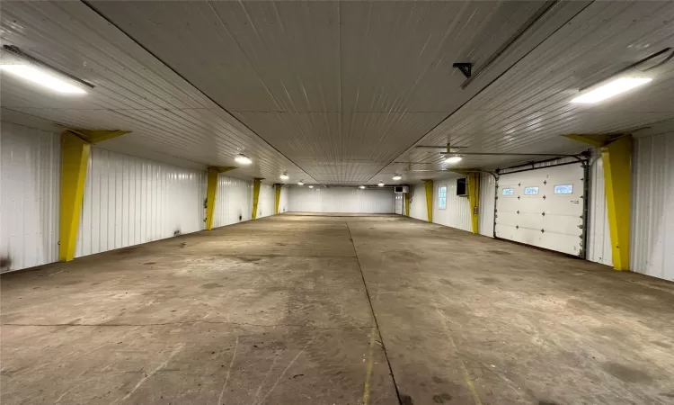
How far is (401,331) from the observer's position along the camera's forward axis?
317cm

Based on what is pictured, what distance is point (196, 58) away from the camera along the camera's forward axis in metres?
3.12

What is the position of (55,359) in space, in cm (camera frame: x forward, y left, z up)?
(252, 269, -150)

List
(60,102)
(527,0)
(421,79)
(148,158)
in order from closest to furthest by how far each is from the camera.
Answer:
(527,0) < (421,79) < (60,102) < (148,158)

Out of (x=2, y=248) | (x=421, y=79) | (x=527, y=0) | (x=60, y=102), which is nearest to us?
(x=527, y=0)

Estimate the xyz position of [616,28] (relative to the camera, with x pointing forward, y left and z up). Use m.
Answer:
(2.46, -2.61, 1.62)

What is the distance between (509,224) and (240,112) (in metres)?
11.3

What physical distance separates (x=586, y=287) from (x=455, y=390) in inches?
184

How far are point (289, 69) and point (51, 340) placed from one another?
405 cm

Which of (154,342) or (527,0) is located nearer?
(527,0)

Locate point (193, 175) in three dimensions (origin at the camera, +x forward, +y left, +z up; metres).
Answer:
(12.60, 6.83, 1.26)

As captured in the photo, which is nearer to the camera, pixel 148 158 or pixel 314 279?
pixel 314 279

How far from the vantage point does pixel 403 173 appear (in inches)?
591

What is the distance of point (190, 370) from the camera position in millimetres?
2389

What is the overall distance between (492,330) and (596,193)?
22.9ft

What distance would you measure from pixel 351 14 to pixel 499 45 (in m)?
1.62

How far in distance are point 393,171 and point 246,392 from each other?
13.0m

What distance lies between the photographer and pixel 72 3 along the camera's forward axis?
225 centimetres

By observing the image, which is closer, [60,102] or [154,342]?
[154,342]

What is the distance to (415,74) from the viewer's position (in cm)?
340

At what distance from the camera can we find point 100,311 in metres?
3.61

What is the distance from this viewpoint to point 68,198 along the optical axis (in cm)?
634

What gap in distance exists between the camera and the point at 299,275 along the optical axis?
5.48m
